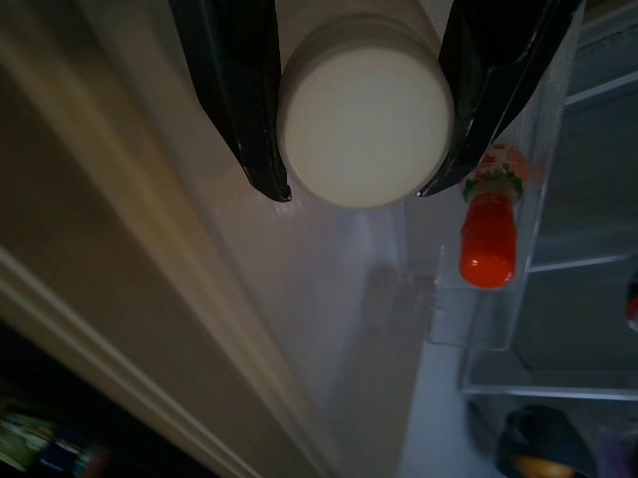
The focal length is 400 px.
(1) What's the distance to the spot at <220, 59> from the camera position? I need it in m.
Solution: I'd estimate 0.064 m.
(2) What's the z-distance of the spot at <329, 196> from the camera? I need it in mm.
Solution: Depth: 88 mm.
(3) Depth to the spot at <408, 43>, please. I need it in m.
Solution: Estimated at 0.071 m.
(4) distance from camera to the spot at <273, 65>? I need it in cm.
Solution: Depth: 7.3 cm.
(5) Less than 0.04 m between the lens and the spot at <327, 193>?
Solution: no
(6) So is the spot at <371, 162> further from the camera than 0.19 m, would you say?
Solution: no
